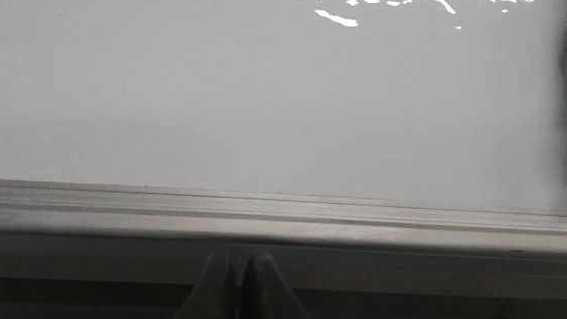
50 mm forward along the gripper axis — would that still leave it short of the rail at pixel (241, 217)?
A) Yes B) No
A)
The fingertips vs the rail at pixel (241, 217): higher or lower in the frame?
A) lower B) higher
A)
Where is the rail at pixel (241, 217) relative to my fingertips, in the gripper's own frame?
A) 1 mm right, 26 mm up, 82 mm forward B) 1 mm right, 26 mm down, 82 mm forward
B)
